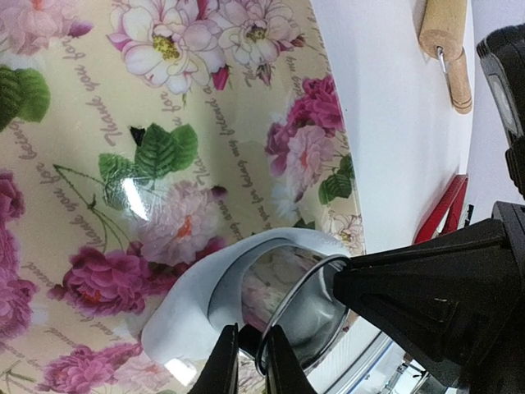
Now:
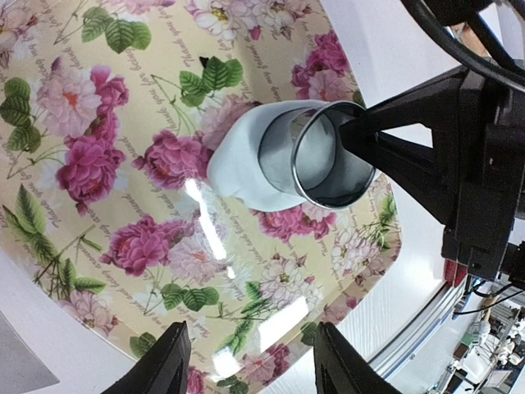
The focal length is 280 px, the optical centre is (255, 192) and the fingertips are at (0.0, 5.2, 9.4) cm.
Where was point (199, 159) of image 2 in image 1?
[139, 277]
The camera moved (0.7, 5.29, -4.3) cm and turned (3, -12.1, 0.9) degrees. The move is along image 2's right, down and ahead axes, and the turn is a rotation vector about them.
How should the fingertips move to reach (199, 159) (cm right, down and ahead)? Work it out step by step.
Match in image 1: (139, 277)
Lens distortion: large, but it has little effect on this depth
Without the rotation = (139, 277) rotated by (-3, 12.1, -0.9) degrees = (204, 289)
Shift in y = 289 - 159 = 130 px
Pixels from centre = 289 - 192 = 97 px
Depth = (focal length * move down - pixels from centre * move ahead) / shift = (280 * 5.29 - 97 * (-4.3)) / 130 = (1481.2 - (-417.1)) / 130 = 1898.3 / 130 = 14.6 cm
Right of the camera = (x - centre x) * depth / focal length = (199 - 255) * 14.6 / 280 = -2.9 cm
Down from the camera = (y - centre y) * depth / focal length = (159 - 192) * 14.6 / 280 = -1.7 cm
From the fingertips = (right, down, depth) - fingertips = (-2.9, -1.7, 14.6) - (0.0, 5.2, 9.4) = (-2.9, -6.9, 5.2) cm
Between the fingers? no
